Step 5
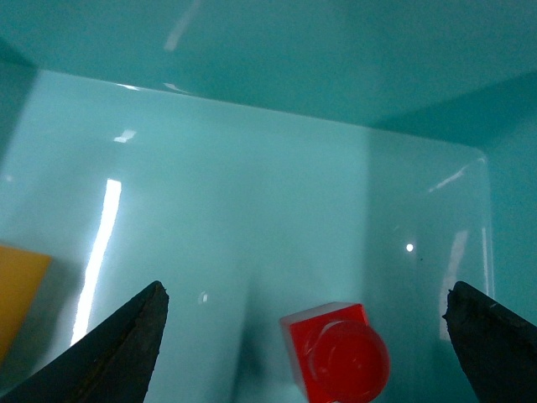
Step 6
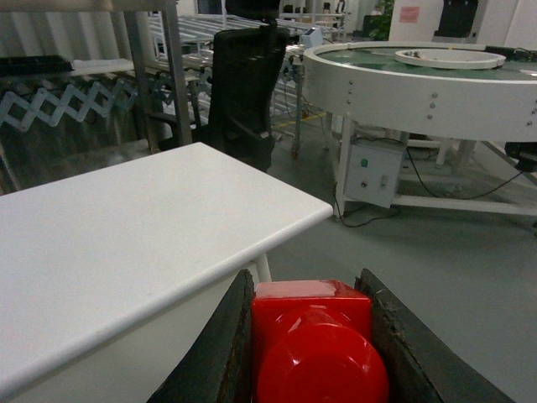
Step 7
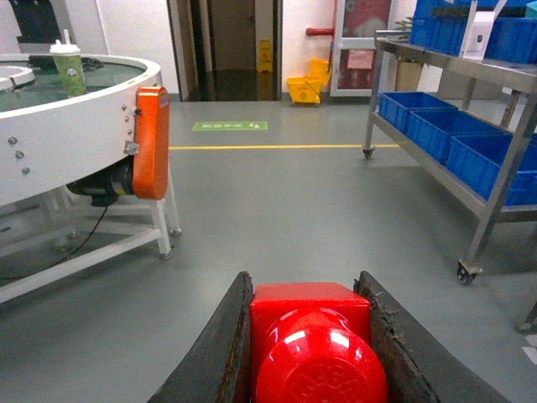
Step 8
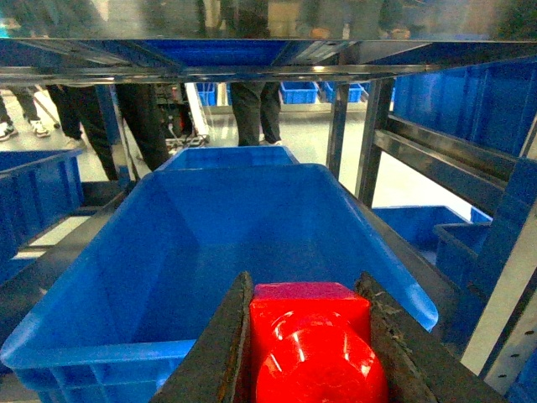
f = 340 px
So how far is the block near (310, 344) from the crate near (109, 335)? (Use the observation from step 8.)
About 38.1 centimeters.
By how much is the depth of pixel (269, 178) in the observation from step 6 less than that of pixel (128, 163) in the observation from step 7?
56.1 centimeters.
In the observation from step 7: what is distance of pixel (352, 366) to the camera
About 6.5 centimeters.
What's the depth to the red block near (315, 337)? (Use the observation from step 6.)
About 7.0 centimeters.
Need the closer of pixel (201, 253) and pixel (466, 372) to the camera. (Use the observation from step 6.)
Pixel (466, 372).
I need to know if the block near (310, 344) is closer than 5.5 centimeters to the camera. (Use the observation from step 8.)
Nope.
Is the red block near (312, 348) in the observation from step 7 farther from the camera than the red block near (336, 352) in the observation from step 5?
Nope.
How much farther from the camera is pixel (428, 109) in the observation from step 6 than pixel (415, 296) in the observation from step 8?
115.6 centimeters.
